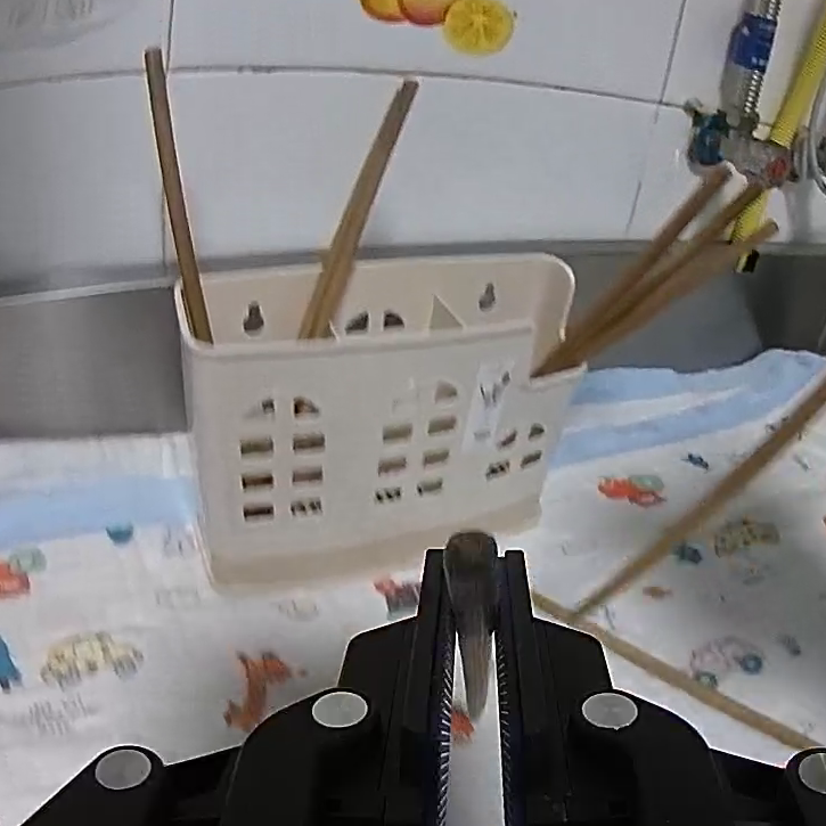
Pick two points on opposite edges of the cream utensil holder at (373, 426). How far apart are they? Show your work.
True span ~ 15.5 cm
Opposite edges: (371, 262), (406, 564)
Apparent span = sqrt((406 - 371)**2 + (564 - 262)**2) = 304 px
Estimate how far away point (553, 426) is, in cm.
36.6
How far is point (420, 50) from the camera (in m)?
0.366
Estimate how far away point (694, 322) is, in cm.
57.5
